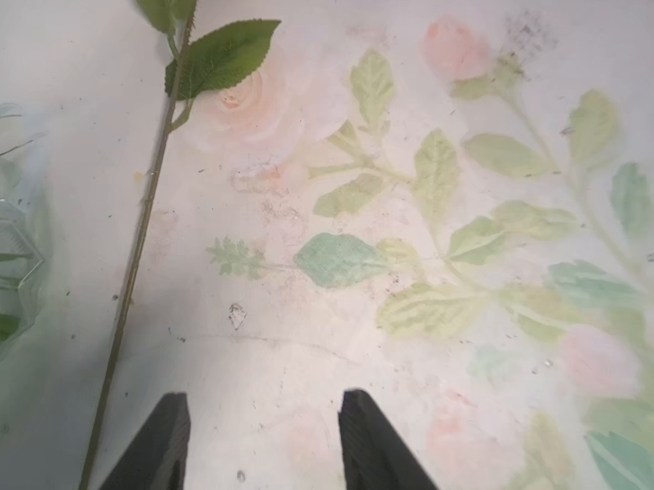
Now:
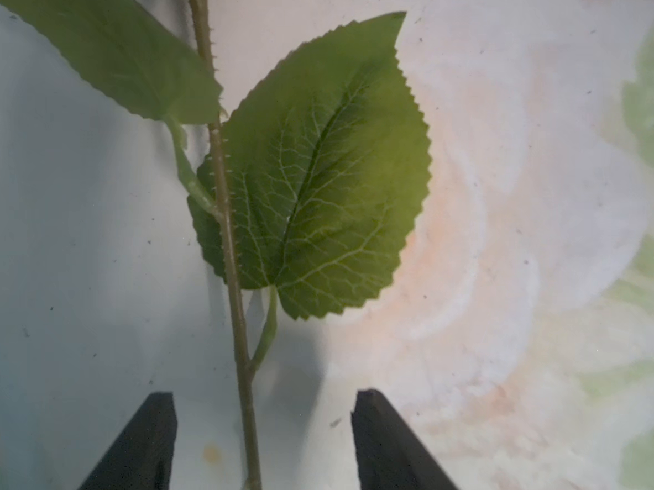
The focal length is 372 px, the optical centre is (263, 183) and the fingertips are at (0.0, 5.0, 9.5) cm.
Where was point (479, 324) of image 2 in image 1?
[275, 141]
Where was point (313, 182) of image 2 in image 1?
[222, 66]
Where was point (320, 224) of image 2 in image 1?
[220, 79]
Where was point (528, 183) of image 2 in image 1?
[309, 93]
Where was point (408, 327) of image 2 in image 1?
[246, 136]
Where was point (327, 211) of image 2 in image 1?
[224, 76]
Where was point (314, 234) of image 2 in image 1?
[215, 82]
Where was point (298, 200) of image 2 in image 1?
[213, 68]
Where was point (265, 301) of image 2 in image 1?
[186, 105]
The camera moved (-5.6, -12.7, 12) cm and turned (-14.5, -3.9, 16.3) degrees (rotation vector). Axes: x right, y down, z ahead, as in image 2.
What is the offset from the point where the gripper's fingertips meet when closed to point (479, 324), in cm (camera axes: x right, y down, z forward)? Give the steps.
In image 1: (275, 141)
Lens distortion: small
Without the rotation = (275, 141) rotated by (14.5, 3.9, -16.3) degrees = (275, 36)
Disparity in y = 36 − 324 = -288 px
Pixels from centre = 36 − 183 = -147 px
Depth = (focal length × move down − pixels from centre × move ahead) ÷ disparity = (372 × (-12.7) − (-147) × 12) ÷ (-288) = (-4724.4 − (-1764)) ÷ (-288) = -2960.4 ÷ (-288) = 10.3 cm
Right of the camera ≈ 6.0 cm
Down from the camera ≈ 3.6 cm
Offset = (right, down, depth) − fingertips = (6.0, 3.6, 10.3) − (0.0, 5.0, 9.5) = (6.0, -1.4, 0.8) cm
Would the fingertips close on that exact spot? no
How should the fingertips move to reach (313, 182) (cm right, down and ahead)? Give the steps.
In image 1: (222, 66)
Lens distortion: small, but non-square pixels can throw off triangulation
Depth ≈ 11.2 cm
Right of the camera = (x − centre x) × depth ÷ focal length = (313 − 263) × 11.2 ÷ 372 = 1.5 cm
Down from the camera = (y − centre y) × depth ÷ focal length = (182 − 183) × 11.2 ÷ 372 = 0.0 cm
Offset = (right, down, depth) − fingertips = (1.5, 0.0, 11.2) − (0.0, 5.0, 9.5) = (1.5, -5.0, 1.7) cm
Would the fingertips close on that exact spot? no
